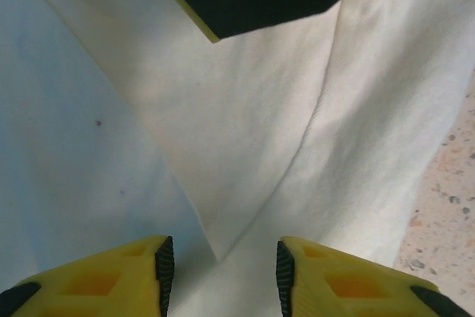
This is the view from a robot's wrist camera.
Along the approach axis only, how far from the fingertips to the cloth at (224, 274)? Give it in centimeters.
About 1.6 centimeters.

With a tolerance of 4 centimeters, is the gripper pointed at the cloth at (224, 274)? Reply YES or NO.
YES.

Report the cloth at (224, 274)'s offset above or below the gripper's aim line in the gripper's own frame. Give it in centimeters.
Down 3.0 centimeters.

